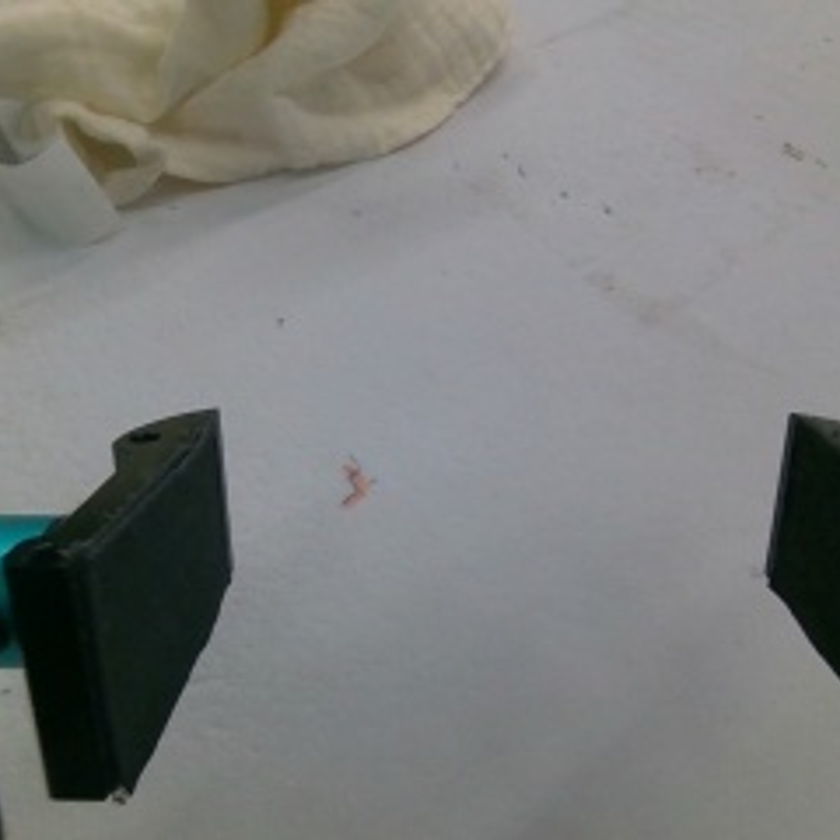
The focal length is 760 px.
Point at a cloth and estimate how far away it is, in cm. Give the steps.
Location: (246, 82)
Edge pixels: (8, 101), (463, 101)
Span in pixels = 463 - 8 = 455 px
Real span ~ 14.1 cm
Depth = focal length * real span / span in pixels = 760 * 14.1 / 455 = 23.6 cm
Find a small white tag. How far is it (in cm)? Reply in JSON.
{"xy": [43, 173], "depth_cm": 20.0}
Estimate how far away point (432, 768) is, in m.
0.137
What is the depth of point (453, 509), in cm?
16.8
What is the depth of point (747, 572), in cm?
16.1
